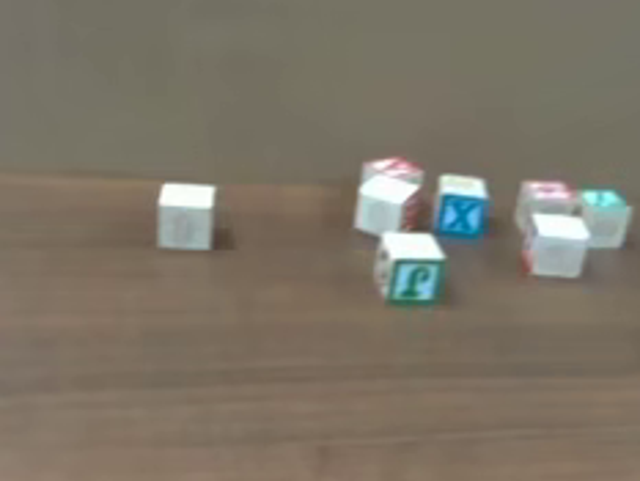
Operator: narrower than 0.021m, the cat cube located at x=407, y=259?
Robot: Nope
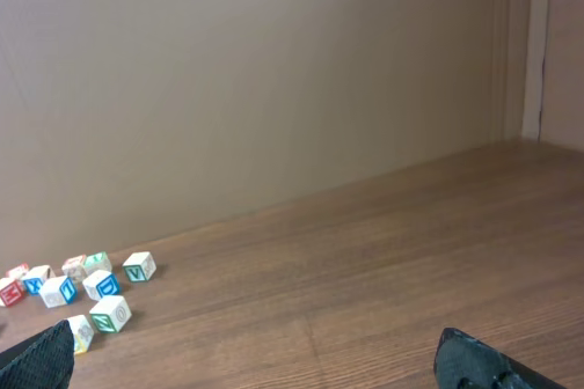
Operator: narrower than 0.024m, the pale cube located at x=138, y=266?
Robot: Nope
